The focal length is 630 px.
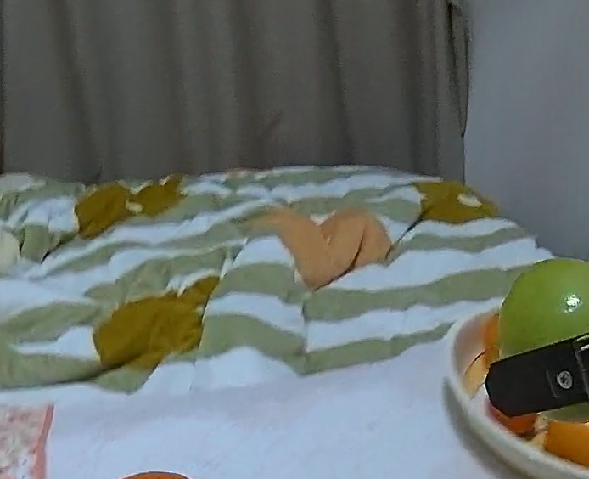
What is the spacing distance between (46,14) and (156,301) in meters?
0.775

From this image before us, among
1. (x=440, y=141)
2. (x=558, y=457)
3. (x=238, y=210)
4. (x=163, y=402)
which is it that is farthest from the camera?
(x=440, y=141)

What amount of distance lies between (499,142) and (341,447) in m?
1.179

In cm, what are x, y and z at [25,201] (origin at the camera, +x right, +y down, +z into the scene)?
(-52.5, -9.2, 118.3)

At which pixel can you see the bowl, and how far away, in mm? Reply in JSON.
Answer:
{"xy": [581, 478], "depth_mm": 313}

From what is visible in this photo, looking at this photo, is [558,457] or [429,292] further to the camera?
[429,292]

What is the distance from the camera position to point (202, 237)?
3.545 ft

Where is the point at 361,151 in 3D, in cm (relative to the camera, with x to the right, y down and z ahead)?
(17.9, -23.4, 166.1)

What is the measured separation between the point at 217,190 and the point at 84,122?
40.8 centimetres

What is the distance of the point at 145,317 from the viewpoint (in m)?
0.799

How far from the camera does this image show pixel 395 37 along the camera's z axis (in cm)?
152.9

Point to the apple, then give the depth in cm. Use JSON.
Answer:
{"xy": [564, 304], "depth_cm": 19.8}

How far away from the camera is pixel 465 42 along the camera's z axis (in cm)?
143.8

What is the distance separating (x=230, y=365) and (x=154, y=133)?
35.72 inches

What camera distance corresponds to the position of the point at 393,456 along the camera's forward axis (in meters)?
0.366

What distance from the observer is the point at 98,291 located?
0.919 meters

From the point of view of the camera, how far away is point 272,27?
143.8 centimetres

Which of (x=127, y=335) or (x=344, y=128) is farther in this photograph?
(x=344, y=128)

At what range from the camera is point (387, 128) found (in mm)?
1639
